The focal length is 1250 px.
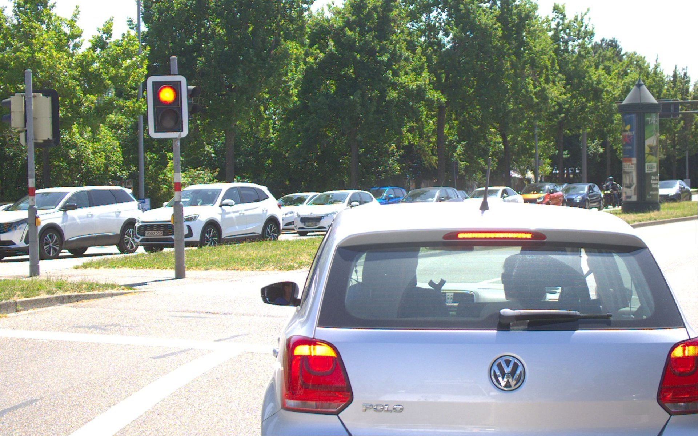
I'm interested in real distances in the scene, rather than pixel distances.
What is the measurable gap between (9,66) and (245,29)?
35.9ft

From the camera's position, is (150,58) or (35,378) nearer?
(35,378)

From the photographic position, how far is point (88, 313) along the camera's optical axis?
14931 millimetres

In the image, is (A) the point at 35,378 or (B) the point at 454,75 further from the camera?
(B) the point at 454,75

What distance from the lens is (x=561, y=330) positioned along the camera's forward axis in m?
4.02

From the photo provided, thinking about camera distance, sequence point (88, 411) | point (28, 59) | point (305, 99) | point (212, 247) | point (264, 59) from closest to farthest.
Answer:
point (88, 411)
point (212, 247)
point (28, 59)
point (264, 59)
point (305, 99)

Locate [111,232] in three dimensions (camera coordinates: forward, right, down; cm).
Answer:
(2925, -552, 45)

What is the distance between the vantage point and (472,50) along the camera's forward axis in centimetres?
5913

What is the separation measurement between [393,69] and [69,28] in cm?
1972

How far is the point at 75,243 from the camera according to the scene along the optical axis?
1111 inches

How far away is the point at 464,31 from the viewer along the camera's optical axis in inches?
2300

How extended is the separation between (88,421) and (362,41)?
1790 inches

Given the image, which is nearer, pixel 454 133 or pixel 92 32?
pixel 92 32

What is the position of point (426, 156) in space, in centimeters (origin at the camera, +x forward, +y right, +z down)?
(7943, 510, -361)

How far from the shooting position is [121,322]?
1411cm

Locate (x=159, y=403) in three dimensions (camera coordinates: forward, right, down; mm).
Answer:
(8922, -1343, 1354)

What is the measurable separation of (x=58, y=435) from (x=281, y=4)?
37.5 m

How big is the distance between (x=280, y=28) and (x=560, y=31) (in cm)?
3016

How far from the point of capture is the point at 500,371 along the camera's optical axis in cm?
399

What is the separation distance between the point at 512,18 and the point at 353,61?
9.88m

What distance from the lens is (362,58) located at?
174 feet

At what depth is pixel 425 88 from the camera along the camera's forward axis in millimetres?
55001

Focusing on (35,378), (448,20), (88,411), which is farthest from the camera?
(448,20)
